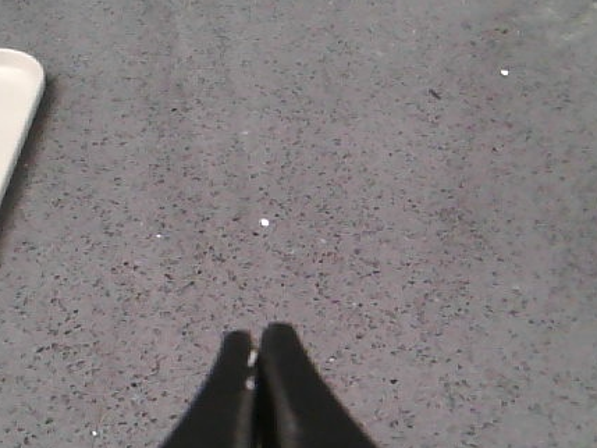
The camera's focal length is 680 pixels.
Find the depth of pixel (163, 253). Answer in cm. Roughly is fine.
33
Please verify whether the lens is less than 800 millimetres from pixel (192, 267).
Yep
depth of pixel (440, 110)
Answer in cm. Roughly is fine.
42
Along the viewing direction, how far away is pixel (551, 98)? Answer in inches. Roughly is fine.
17
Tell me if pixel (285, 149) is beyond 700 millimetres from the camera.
Nope
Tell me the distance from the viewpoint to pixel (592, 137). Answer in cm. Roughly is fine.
41
